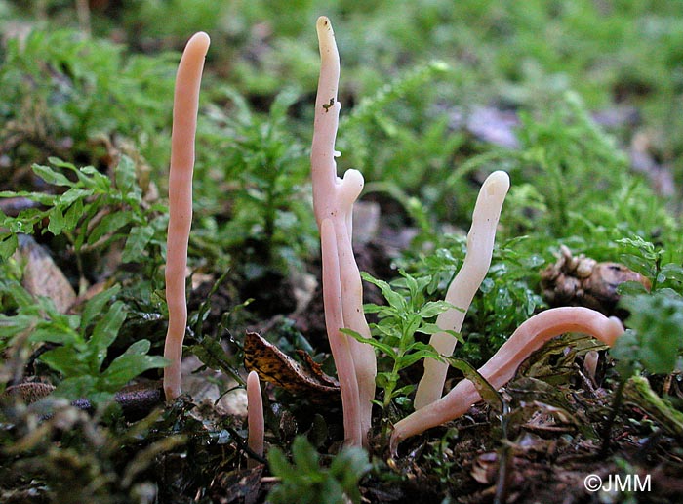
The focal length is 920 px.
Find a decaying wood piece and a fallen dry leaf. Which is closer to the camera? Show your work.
Decaying wood piece: pixel (586, 282), depth ≈ 18.3 cm
Fallen dry leaf: pixel (289, 371), depth ≈ 15.8 cm
Comparison: 15.8 < 18.3
Answer: fallen dry leaf
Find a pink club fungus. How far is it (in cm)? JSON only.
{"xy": [340, 250], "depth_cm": 15.5}
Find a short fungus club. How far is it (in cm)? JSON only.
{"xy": [465, 282], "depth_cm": 15.4}
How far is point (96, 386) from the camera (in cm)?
13.7
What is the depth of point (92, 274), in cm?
20.0
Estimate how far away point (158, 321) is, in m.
0.170
